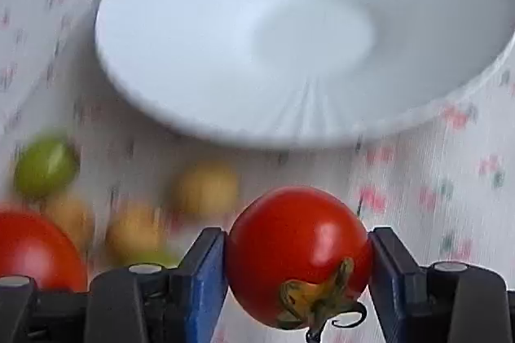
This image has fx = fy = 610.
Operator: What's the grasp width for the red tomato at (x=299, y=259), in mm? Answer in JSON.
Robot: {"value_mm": 34}
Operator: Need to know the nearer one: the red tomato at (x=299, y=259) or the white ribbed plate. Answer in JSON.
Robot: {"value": "red tomato"}
